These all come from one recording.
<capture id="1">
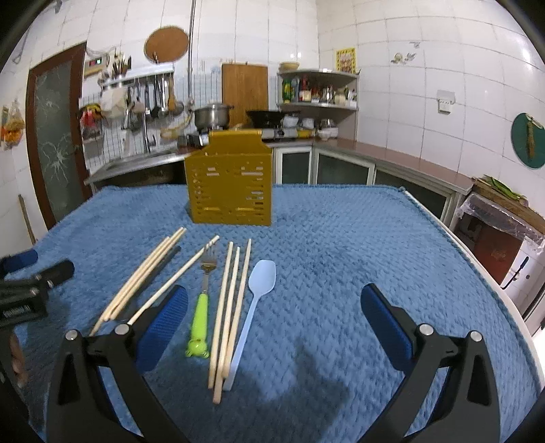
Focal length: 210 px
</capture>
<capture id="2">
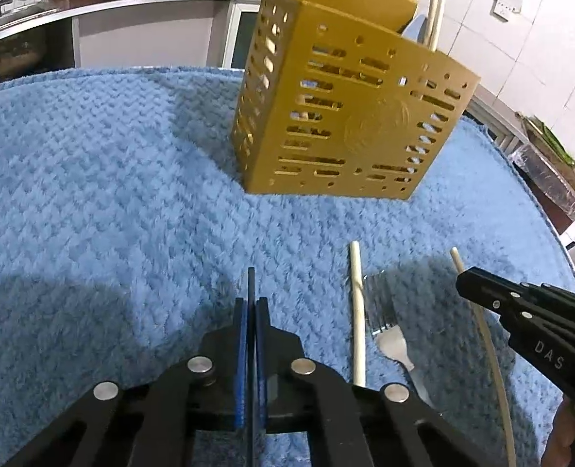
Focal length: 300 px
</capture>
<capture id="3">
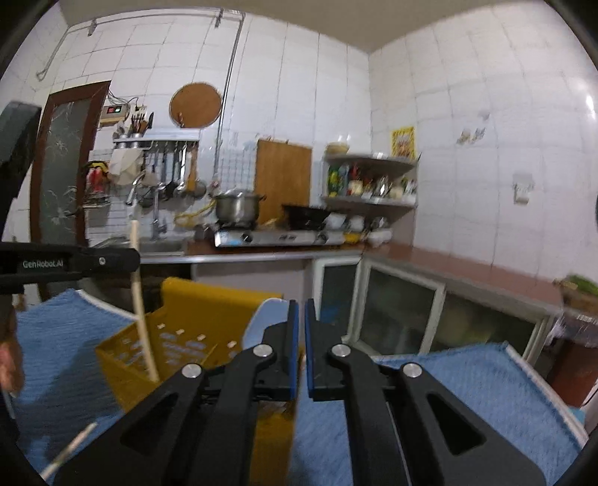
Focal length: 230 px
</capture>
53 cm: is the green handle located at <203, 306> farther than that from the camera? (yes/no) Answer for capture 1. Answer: no
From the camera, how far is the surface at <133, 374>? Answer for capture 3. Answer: approx. 10.4 cm
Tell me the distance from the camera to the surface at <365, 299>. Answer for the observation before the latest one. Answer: approx. 17.2 cm
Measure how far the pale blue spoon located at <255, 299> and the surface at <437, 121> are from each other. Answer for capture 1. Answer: approx. 162.8 cm
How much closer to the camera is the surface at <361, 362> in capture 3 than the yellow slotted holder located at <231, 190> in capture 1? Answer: 28.4 cm
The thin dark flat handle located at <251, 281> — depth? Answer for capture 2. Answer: approx. 14.3 cm
